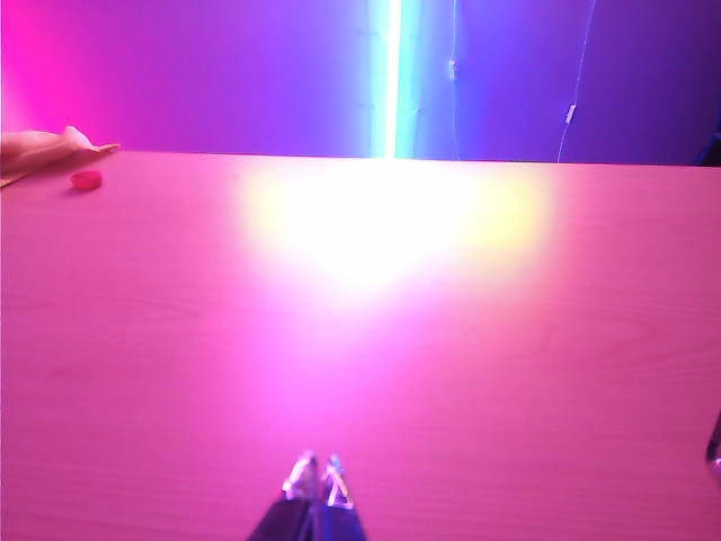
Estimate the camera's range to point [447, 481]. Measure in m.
0.262m
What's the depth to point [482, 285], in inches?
16.8in
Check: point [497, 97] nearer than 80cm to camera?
no
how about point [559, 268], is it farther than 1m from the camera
no
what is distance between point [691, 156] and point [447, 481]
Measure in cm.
197.0cm
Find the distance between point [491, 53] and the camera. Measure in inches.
67.4in
